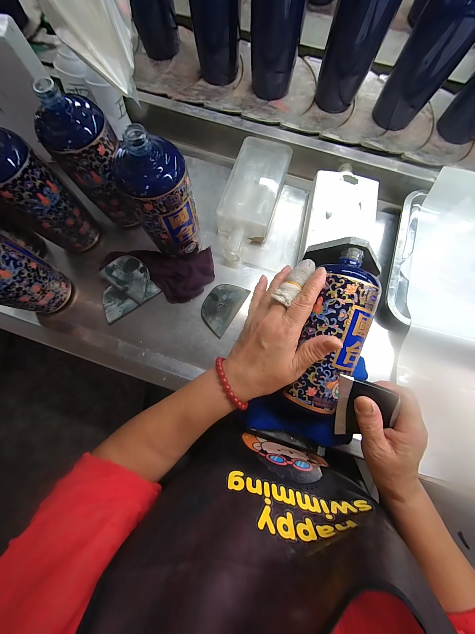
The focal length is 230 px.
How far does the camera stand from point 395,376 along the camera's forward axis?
351 mm

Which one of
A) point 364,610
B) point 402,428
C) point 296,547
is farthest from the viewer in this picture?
point 402,428

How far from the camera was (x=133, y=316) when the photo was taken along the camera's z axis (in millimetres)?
379

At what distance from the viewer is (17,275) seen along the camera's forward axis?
28.8 cm

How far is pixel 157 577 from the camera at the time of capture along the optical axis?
159mm

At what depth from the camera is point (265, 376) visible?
0.23 metres

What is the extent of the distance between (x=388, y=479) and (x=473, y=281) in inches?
14.38

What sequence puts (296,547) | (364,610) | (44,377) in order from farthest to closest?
(44,377) > (296,547) > (364,610)

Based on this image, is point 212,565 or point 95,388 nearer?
point 212,565

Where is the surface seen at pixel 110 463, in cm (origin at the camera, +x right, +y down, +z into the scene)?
(-14.0, 16.1, 25.2)

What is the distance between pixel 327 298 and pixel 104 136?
1.092 feet

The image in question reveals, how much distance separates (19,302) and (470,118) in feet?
2.56

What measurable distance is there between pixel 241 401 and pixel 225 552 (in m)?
0.12

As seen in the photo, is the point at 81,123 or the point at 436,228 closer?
the point at 81,123

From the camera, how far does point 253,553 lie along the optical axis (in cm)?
18.3

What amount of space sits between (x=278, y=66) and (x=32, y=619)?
70.8cm

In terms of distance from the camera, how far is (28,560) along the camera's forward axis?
16.8 centimetres

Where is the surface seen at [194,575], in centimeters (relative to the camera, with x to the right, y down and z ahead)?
(-3.0, 18.0, 16.0)

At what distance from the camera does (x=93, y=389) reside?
95.9cm

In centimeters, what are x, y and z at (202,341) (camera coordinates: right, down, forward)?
(-5.7, 3.9, 37.1)

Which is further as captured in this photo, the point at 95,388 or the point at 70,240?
the point at 95,388

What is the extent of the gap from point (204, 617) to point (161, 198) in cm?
34.4

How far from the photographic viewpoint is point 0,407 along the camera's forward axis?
913 mm
